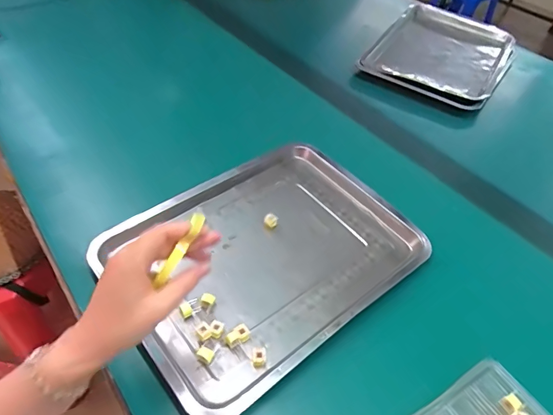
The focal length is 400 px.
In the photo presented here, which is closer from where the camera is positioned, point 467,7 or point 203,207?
point 203,207

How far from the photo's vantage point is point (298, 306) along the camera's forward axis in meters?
0.492

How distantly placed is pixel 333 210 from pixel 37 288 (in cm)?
66.9

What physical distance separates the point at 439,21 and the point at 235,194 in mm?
765

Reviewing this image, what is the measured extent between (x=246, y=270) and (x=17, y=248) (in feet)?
2.028

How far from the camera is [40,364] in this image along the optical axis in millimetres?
311

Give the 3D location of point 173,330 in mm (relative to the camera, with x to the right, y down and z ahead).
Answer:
(-117, 139, 446)

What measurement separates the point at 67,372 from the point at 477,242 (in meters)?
0.850

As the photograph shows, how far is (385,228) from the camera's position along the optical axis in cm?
58.5

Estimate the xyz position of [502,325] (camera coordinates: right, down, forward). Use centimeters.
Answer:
(50.0, 26.3, 88.3)

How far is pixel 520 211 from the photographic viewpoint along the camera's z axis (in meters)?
0.853

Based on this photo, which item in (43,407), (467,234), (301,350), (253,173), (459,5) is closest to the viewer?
(43,407)

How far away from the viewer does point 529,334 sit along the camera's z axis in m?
0.857

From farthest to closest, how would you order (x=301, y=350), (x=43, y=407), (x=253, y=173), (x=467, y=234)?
1. (x=467, y=234)
2. (x=253, y=173)
3. (x=301, y=350)
4. (x=43, y=407)

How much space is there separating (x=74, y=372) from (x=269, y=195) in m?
0.374

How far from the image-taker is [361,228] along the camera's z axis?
588 millimetres

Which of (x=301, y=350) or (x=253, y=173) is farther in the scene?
(x=253, y=173)

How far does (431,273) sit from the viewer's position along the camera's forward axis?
0.930 metres

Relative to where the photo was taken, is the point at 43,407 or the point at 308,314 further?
the point at 308,314

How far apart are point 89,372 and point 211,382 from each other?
137 millimetres

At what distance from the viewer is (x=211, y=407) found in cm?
38.7

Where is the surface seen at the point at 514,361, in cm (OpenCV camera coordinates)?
(51.5, 33.4, 86.1)

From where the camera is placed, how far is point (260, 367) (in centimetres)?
43.1
